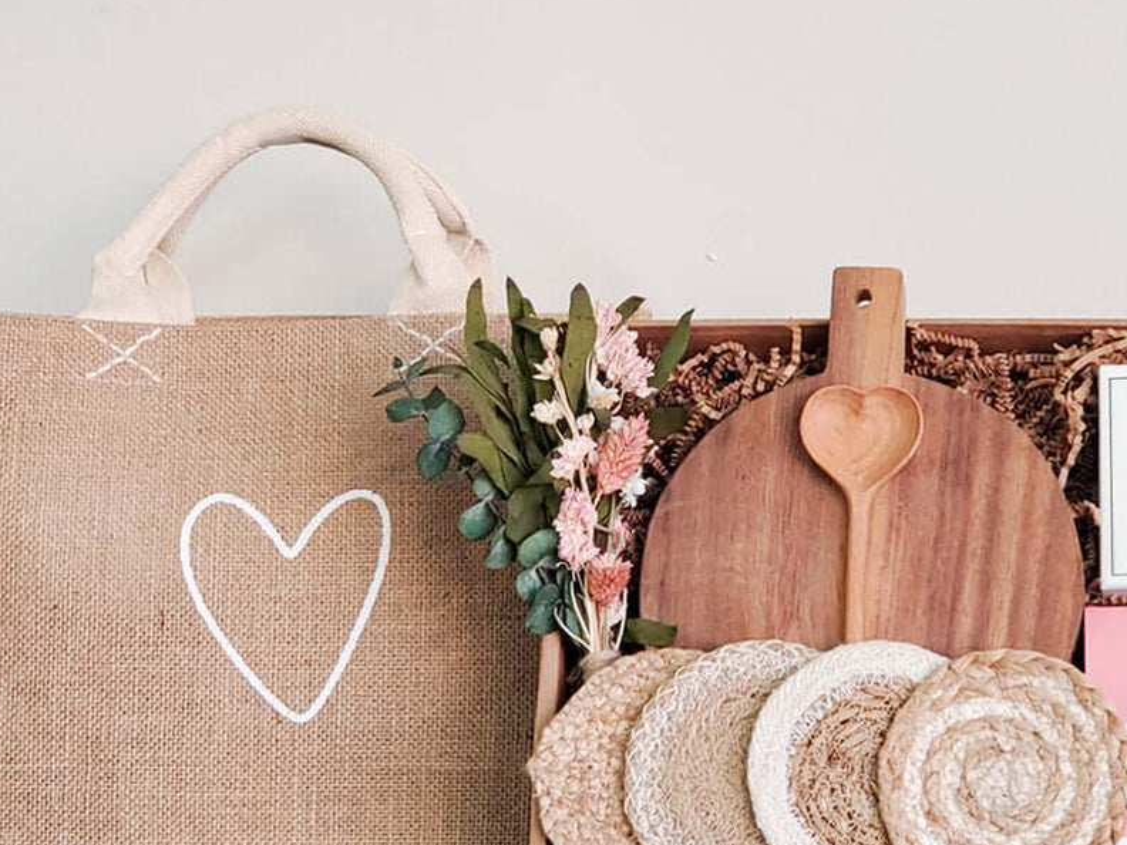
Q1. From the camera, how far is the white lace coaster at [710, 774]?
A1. Approximately 1.131 meters.

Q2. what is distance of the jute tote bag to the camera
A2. Approximately 1.246 meters.

